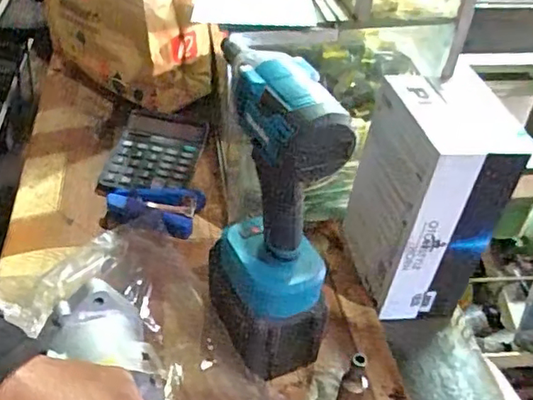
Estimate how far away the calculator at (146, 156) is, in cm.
77.3
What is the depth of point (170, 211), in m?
0.683
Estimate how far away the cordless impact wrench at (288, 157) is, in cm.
46.8
